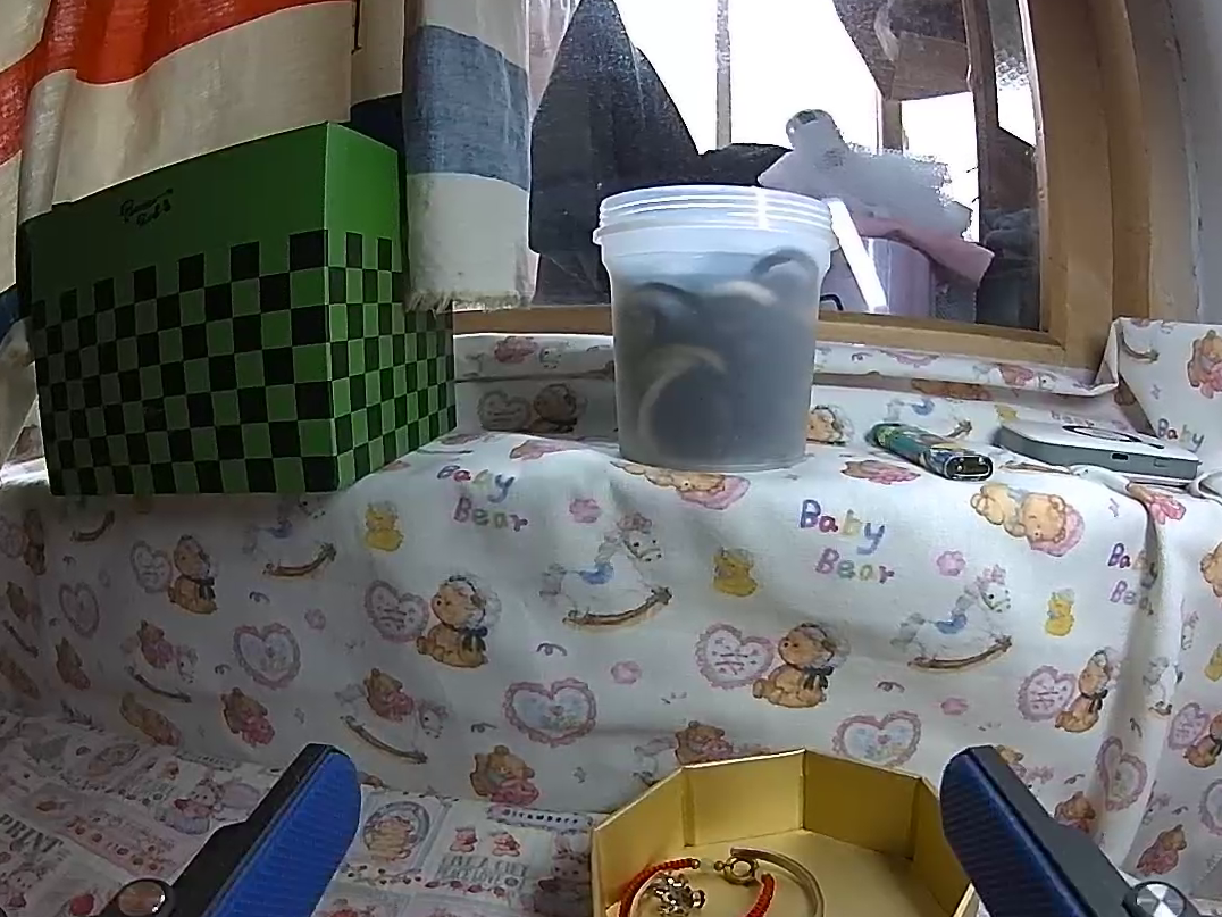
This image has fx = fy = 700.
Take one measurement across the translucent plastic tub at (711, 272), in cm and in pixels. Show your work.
True span ≈ 7.7 cm
Edges: (613, 324), (815, 332)
Span in pixels = sqrt((815 - 613)^2 + (332 - 324)^2) = 202 px
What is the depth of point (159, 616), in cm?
27.2
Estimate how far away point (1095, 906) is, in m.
0.060
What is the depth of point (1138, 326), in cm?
29.9
